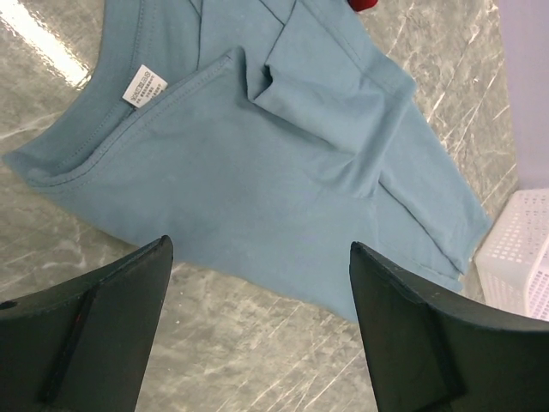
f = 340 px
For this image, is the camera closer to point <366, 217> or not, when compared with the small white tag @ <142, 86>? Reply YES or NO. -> NO
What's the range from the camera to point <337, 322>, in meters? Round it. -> 0.42
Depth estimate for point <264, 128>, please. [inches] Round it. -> 11
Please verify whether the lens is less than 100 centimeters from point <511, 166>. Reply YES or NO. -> YES
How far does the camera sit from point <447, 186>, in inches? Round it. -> 20
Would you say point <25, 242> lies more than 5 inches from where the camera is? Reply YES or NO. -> YES
